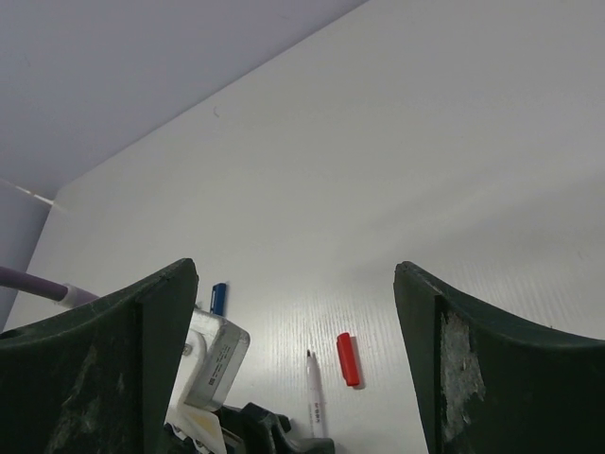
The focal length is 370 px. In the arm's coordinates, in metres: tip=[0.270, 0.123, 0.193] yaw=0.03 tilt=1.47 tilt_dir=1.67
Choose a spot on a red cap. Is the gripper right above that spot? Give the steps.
Red cap: at (343, 340)
Where the gripper would land: (433, 357)
Error right in the image ≈ -0.069 m
Error up in the image ≈ 0.019 m
Image right, in the arm's axes = (cos(yaw), sin(yaw)) = (cos(0.03), sin(0.03)) = (1.000, 0.030)
Image up, in the arm's axes = (-sin(yaw), cos(yaw)) = (-0.030, 1.000)
Move = error right · image right + error up · image up = -0.069 · (1.000, 0.030) + 0.019 · (-0.030, 1.000) = (-0.070, 0.017) m
New position = tip + move = (0.270, 0.123) + (-0.070, 0.017) = (0.200, 0.140) m
Distance to move = √((-0.070)² + 0.017²) = 0.072 m
Lined up (within 0.02 m)? 0.072 ≥ 0.02, so no
